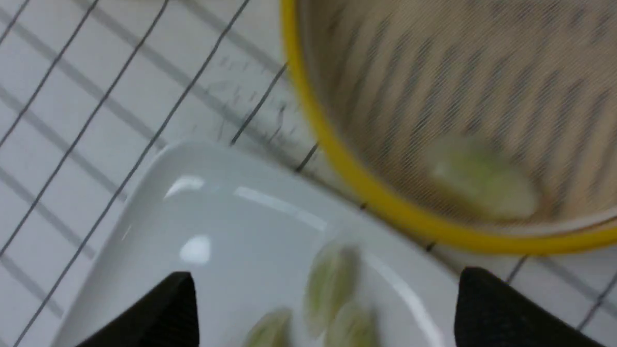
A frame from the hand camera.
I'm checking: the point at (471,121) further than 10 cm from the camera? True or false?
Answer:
True
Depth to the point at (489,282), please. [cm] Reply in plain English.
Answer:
10.2 cm, roughly.
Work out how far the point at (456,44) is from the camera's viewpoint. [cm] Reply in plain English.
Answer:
I'd estimate 25.4 cm.
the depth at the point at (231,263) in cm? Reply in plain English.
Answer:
Approximately 28.6 cm.
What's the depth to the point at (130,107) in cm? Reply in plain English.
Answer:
The depth is 31.1 cm.
